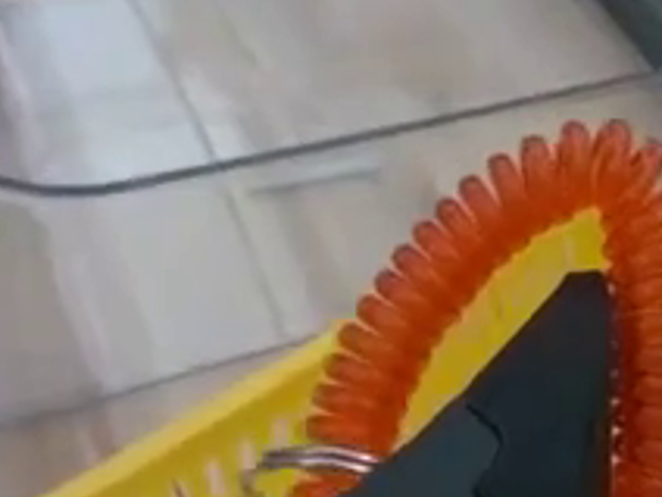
* **the spot at (14, 314) depth value:** 27.4 cm
* **the spot at (70, 142) ↔ the spot at (14, 314) distance:** 5.8 cm
* **the spot at (229, 142) distance from the spot at (210, 201):** 2.3 cm
* **further back: the spot at (622, 345) or the spot at (254, 232):** the spot at (254, 232)
